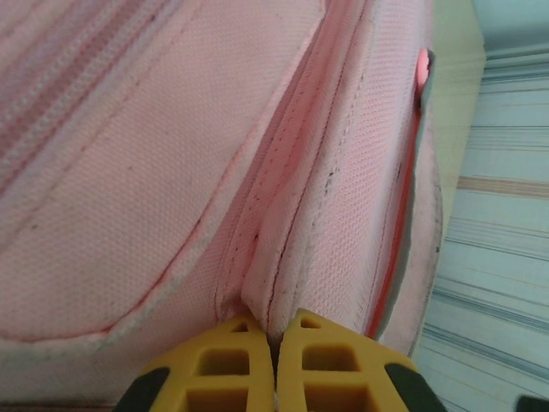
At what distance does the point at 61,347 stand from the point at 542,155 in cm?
74.8

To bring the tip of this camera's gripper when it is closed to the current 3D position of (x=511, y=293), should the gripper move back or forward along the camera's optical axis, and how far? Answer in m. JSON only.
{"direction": "forward", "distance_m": 0.478}

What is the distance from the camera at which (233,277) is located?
0.091m

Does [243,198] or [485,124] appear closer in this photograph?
[243,198]

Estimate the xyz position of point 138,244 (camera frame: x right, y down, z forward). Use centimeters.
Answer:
(-3.0, 0.9, 7.5)

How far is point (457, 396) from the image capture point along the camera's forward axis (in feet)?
1.929

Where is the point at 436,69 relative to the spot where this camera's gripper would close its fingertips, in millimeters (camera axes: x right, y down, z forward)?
(220, -217, 356)

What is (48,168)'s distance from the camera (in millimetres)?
62

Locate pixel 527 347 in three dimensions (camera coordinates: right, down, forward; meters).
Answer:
(0.416, 0.229, 0.542)

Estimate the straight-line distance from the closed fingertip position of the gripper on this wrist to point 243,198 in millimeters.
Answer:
38

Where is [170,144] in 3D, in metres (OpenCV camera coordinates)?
(-0.023, -0.014, 0.077)

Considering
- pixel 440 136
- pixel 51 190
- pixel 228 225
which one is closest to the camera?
pixel 51 190

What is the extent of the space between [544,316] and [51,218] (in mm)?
699

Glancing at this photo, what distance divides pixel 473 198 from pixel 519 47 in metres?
0.305

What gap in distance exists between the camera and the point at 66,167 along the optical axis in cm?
6.4

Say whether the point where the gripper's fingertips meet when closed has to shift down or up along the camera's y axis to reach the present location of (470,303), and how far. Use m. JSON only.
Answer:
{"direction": "down", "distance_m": 0.142}

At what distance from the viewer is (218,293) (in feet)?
0.303

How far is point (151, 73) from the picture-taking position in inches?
2.85

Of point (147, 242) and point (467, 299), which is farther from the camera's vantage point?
point (467, 299)

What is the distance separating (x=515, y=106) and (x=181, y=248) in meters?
0.762

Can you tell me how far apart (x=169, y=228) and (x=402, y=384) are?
58 mm

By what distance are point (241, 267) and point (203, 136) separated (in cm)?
3.6

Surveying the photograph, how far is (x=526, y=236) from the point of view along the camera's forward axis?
1.891 ft

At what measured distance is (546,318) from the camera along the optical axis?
535mm

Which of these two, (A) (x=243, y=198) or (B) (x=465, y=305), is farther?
(B) (x=465, y=305)

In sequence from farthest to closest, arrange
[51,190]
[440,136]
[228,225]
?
[440,136], [228,225], [51,190]

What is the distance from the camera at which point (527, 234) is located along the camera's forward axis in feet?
1.890
